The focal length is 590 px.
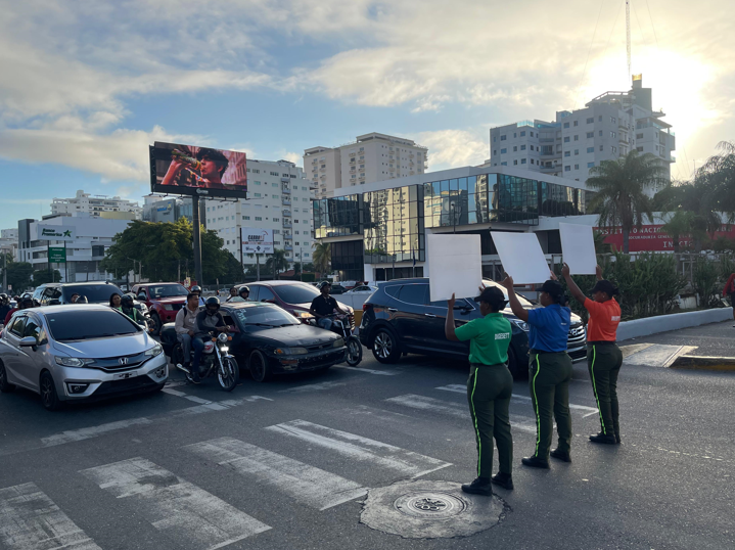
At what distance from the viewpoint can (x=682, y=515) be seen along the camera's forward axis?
14.4ft

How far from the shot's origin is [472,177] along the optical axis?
60109 mm

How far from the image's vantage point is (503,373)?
4.84 metres

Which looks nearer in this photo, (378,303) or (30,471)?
(30,471)

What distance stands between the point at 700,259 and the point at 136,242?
175 feet

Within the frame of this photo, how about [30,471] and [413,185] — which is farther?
[413,185]

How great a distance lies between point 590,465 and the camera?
18.3 feet

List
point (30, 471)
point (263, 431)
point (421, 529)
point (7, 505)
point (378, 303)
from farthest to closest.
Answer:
point (378, 303)
point (263, 431)
point (30, 471)
point (7, 505)
point (421, 529)

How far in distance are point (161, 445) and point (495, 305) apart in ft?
14.0

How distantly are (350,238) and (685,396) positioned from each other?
6456 cm

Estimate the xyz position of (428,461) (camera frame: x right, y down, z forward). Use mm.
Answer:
(608, 1848, 5822)

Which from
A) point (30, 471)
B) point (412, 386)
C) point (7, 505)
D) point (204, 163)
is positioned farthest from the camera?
point (204, 163)

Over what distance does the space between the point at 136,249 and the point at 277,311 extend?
53.4 m

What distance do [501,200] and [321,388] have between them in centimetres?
5250

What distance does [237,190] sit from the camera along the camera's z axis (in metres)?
48.4

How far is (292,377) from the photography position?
11047mm

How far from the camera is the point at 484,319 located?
4883mm

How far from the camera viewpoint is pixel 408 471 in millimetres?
5527

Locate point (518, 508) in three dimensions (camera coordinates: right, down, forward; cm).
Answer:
(119, 184, 463)

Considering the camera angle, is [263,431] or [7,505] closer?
[7,505]

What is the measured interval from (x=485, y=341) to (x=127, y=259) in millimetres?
63453

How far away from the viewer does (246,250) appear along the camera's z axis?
194 ft

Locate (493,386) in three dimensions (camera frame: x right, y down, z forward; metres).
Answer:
(1.03, 0.91, 4.79)
